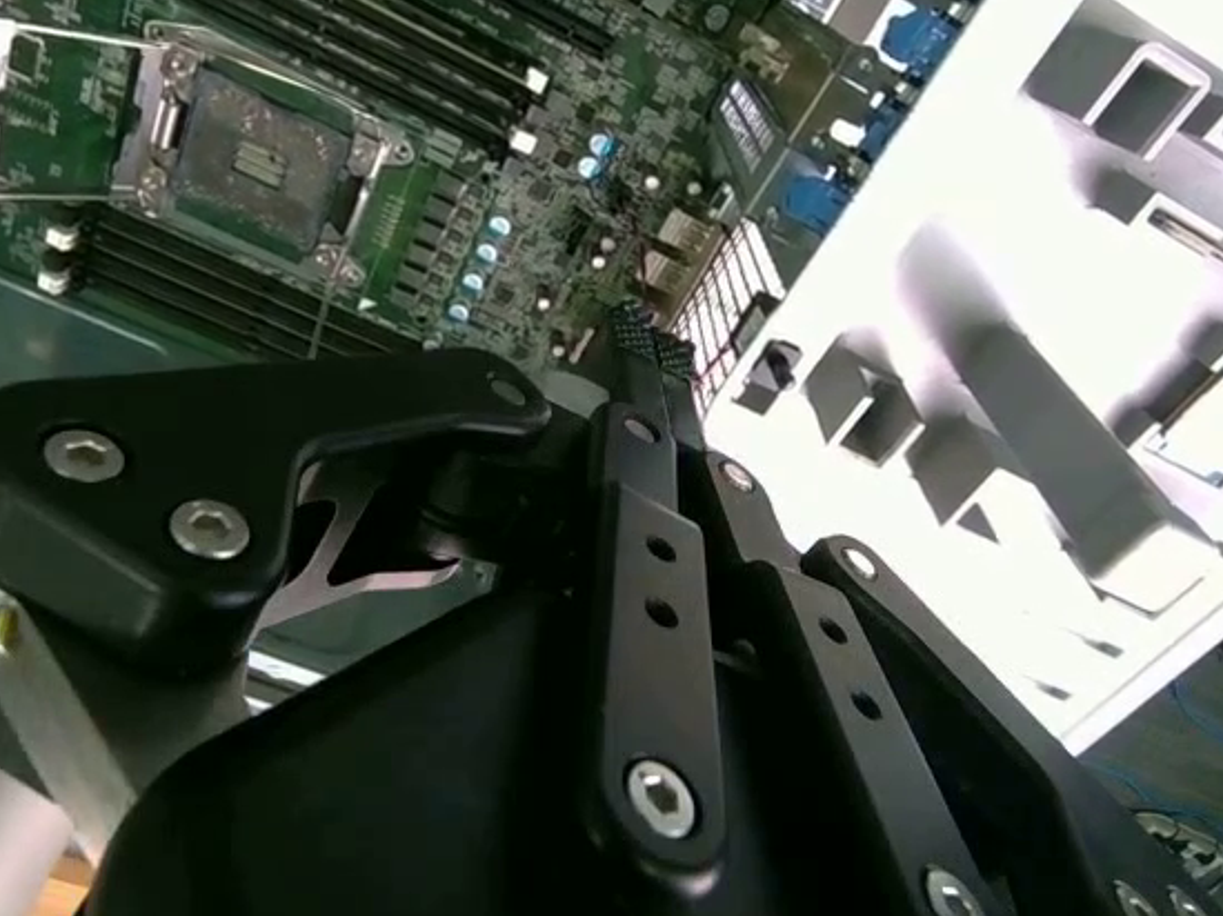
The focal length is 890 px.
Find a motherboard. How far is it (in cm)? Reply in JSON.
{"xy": [254, 125], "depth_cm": 32.6}
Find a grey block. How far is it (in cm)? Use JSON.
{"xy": [1135, 543], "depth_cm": 26.3}
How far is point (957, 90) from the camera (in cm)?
17.2
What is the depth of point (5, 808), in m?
0.388
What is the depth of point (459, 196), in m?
0.336
